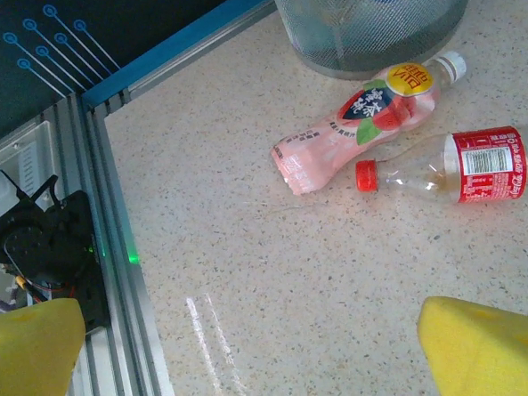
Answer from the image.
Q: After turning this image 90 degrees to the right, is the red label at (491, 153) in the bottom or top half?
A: bottom
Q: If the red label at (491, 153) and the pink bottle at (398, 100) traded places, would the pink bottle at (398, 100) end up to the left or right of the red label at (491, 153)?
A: right
